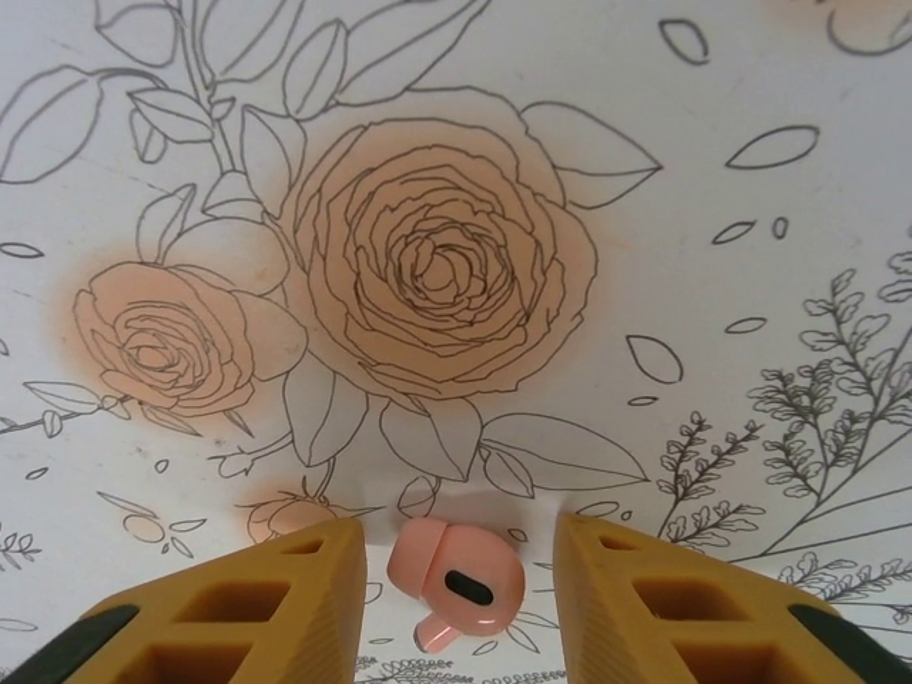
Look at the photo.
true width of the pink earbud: 1.8 cm.
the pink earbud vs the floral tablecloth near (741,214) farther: The pink earbud.
